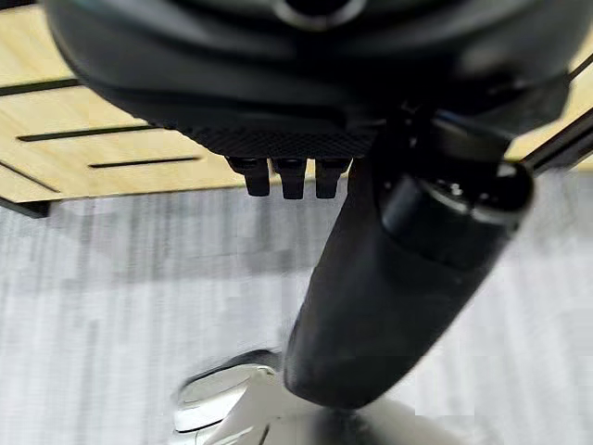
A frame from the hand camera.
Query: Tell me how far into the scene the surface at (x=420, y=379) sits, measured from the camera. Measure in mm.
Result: It's 573 mm away.
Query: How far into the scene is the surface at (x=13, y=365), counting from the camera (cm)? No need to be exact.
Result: Estimated at 60 cm.
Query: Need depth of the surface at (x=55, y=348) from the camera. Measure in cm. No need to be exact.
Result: That's 61 cm.
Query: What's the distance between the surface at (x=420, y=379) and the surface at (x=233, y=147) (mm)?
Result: roughly 632 mm
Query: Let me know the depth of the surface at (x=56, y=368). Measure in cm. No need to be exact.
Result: Roughly 60 cm from the viewpoint.
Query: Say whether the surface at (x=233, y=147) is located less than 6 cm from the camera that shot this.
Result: no
